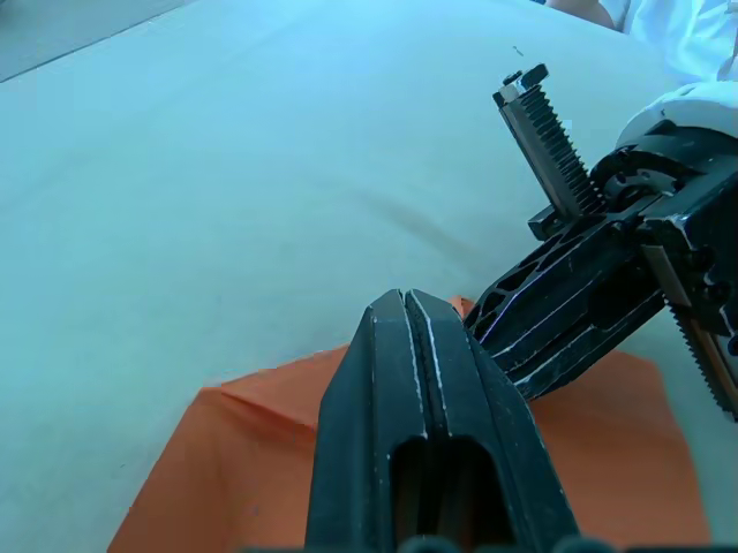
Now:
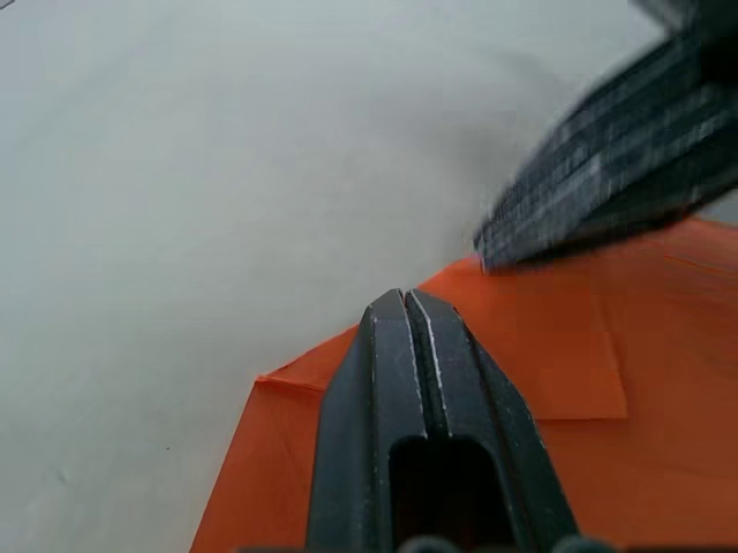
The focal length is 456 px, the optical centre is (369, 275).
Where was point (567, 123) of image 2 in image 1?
moved
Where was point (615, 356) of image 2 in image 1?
hidden
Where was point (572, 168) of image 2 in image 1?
moved
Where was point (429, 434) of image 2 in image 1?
on the gripper
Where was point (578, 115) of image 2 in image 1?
moved
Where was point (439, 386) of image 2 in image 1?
on the gripper
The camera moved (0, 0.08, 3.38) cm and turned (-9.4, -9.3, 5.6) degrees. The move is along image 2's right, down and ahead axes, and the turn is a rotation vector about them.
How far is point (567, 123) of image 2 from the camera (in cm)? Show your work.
Same point in image 1: it moved, so can't triangulate
Estimated depth ≈ 9.6 cm
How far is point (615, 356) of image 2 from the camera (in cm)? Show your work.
Same point in image 1: hidden, so can't triangulate
Estimated depth ≈ 9.9 cm
